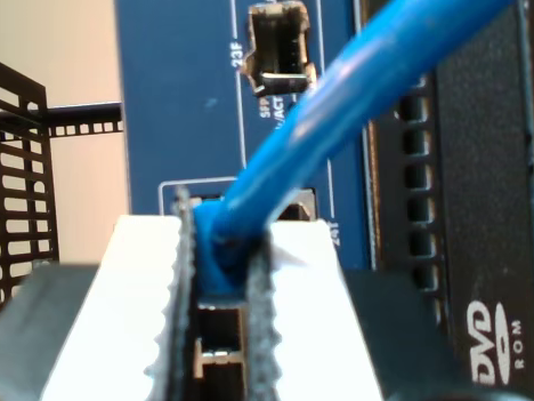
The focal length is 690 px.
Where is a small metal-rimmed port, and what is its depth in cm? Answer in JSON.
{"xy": [280, 46], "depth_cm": 13.5}
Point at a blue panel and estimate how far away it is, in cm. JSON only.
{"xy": [177, 83], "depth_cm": 13.4}
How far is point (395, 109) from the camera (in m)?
0.123
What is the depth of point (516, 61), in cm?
12.2
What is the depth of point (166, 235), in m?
0.104
